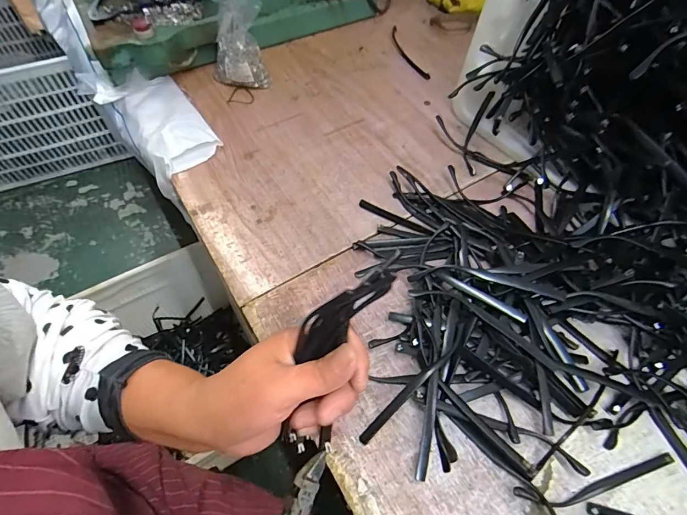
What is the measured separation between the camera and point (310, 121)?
538 millimetres

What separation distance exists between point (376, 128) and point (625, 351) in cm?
37.2

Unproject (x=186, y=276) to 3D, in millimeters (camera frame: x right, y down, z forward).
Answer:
(-383, 48, 988)

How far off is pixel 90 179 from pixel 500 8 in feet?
4.947

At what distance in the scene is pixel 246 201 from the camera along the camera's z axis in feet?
1.513

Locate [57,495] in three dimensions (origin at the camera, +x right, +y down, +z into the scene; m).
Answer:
(-0.147, 0.122, 0.208)

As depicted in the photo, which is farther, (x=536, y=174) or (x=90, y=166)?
(x=90, y=166)

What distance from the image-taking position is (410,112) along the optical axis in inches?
21.65

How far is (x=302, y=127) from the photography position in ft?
1.746

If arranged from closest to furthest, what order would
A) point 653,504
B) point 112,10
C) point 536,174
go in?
1. point 653,504
2. point 536,174
3. point 112,10

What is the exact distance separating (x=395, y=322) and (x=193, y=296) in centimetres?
79.6

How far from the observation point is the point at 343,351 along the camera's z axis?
0.238 m

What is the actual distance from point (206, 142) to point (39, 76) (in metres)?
1.060

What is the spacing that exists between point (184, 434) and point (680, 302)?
1.397 feet

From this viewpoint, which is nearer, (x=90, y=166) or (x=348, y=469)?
(x=348, y=469)

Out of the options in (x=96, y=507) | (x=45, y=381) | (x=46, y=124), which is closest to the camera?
(x=96, y=507)

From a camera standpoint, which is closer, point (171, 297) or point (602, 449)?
point (602, 449)

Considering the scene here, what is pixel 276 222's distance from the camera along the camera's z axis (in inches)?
17.69

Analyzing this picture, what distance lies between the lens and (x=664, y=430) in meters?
0.340

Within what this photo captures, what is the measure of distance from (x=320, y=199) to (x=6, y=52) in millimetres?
1788

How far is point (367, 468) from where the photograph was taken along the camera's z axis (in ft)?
1.050

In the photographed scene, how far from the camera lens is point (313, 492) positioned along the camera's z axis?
0.252 metres

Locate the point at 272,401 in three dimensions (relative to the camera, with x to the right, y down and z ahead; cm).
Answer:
(-4.1, 8.3, 23.3)
